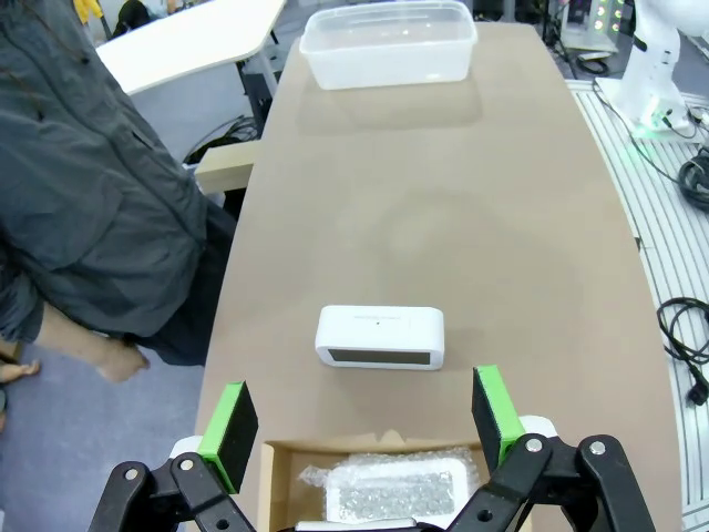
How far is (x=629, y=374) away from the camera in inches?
15.75

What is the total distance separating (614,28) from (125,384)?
3746 mm

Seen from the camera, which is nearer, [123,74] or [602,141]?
[602,141]

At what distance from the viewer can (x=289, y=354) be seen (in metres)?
0.49

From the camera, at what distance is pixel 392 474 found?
1.115ft

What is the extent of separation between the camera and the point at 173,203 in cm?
62.9

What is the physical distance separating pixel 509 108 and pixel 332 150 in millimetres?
327

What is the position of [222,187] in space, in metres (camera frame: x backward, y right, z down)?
(-1.767, -0.628, -0.390)

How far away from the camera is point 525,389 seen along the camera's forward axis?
0.42 metres

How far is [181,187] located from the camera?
648 millimetres

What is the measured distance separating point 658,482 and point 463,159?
537mm

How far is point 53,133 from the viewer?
40.2 cm

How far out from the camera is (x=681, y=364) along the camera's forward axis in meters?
0.50

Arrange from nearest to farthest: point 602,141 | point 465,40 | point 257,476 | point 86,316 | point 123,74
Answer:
point 257,476 < point 86,316 < point 465,40 < point 602,141 < point 123,74

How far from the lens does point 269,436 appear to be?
1.435 feet

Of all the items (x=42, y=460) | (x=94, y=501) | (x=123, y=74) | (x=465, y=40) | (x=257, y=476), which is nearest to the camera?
(x=257, y=476)

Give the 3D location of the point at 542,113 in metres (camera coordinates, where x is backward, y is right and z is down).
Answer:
(-0.633, 0.331, -0.285)

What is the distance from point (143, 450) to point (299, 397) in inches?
53.00

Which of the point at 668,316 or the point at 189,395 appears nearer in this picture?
the point at 668,316

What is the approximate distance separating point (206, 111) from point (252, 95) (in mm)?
785

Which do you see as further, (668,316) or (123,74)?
(123,74)

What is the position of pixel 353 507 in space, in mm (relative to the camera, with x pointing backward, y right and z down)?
(-332, -3, 219)

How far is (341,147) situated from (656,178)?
2.221ft
